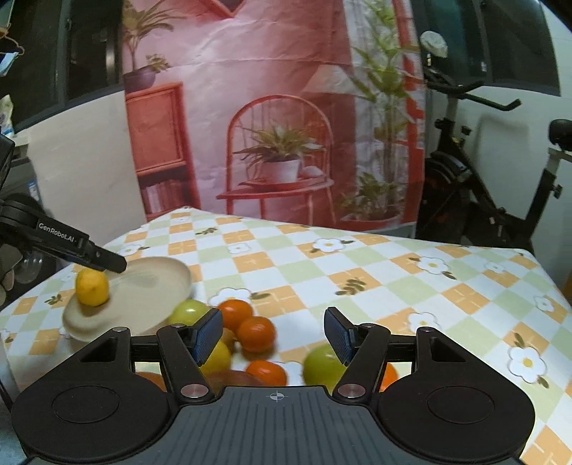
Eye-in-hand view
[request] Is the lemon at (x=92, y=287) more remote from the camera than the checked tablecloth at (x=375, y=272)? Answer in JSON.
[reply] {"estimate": false}
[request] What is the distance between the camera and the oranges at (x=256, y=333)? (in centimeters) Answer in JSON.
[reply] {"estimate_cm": 24.0}
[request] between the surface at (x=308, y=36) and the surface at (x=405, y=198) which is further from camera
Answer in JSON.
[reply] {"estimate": "surface at (x=405, y=198)"}
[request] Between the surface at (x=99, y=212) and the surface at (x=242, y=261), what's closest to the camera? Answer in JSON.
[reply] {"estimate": "surface at (x=242, y=261)"}
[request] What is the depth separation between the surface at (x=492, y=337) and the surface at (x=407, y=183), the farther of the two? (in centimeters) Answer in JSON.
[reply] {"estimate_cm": 91.9}
